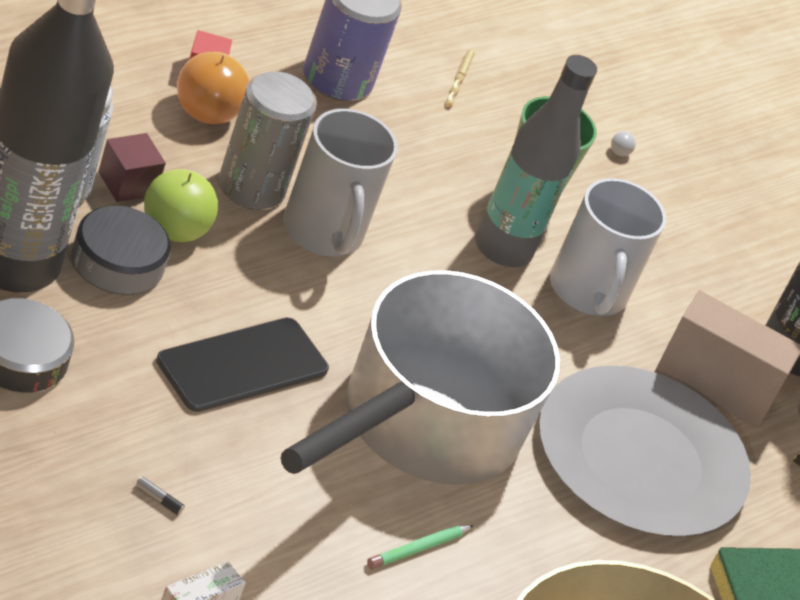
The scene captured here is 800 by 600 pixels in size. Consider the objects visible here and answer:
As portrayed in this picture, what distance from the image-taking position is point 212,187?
7.778ft

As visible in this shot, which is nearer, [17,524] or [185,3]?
[17,524]

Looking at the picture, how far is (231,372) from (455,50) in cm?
57.1

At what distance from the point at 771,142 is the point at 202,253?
2.252 ft

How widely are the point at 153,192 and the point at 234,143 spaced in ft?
0.33

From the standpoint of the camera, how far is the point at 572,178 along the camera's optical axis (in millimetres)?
2605

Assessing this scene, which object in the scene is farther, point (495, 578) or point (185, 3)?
point (185, 3)

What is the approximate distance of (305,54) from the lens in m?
2.62

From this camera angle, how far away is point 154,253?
231.2 centimetres

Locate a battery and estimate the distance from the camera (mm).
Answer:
(160,495), 2150 mm

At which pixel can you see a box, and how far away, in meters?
(728,358), 2.391 meters

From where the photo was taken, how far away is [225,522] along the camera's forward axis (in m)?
2.16

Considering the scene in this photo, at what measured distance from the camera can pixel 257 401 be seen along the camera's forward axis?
7.445 feet

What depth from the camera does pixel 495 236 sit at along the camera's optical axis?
8.092 feet

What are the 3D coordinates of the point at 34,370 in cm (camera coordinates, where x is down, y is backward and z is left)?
(5.9, -217.8, 30.6)

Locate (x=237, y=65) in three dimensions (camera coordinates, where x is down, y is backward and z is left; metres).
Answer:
(-0.224, -2.485, 0.155)

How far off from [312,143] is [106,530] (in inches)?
17.38

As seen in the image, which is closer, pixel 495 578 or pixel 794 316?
pixel 495 578

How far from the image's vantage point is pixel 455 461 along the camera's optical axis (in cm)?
224.1
